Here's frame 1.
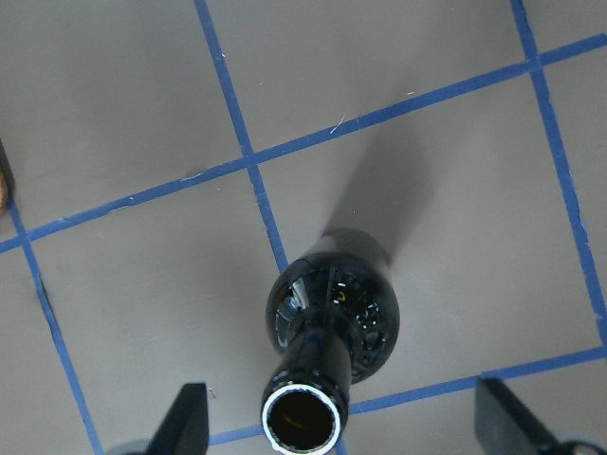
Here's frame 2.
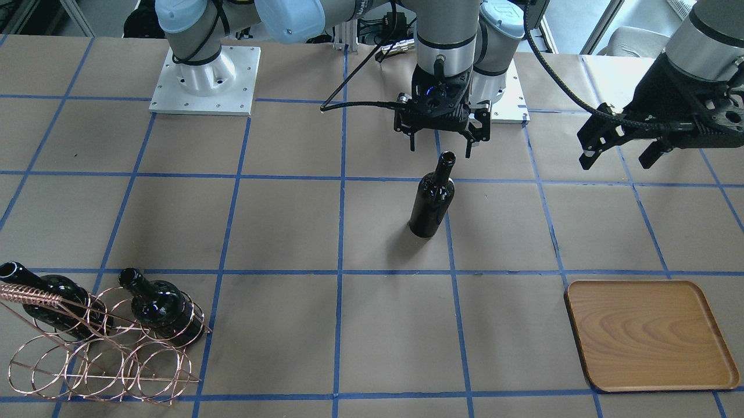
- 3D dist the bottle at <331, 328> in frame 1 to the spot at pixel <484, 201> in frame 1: 222 millimeters
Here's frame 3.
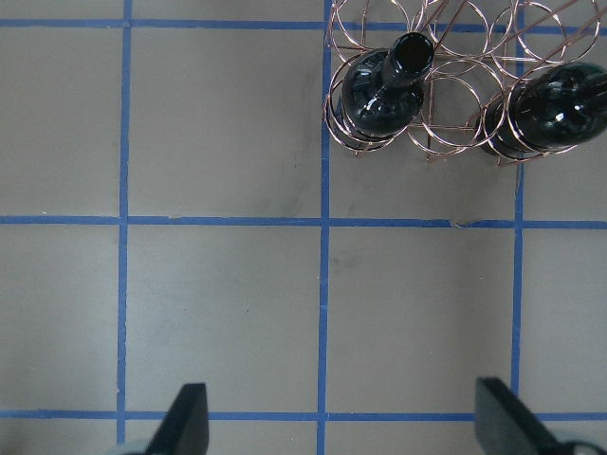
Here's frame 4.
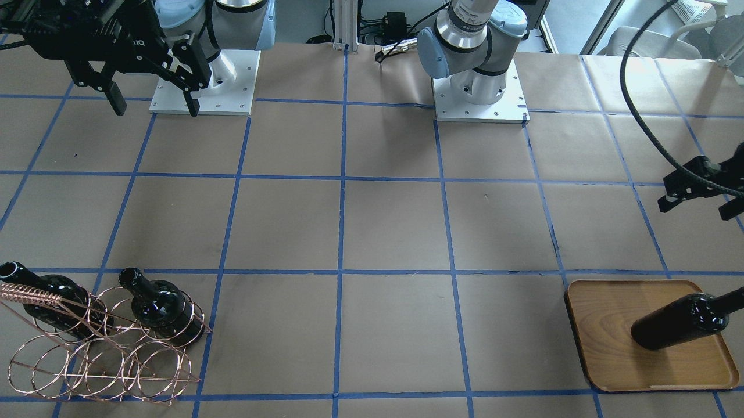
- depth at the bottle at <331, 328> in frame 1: 210 millimeters
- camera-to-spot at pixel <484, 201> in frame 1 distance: 370 millimeters
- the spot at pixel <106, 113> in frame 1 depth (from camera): 421 millimeters
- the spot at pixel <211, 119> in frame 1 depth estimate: 404 millimeters
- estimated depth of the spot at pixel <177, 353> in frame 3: 534 millimeters
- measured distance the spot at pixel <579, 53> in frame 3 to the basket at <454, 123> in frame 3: 181 millimeters
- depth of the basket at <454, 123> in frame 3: 533 millimeters
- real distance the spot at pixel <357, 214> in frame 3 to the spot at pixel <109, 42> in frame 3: 365 millimeters
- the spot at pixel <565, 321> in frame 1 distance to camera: 368 millimeters
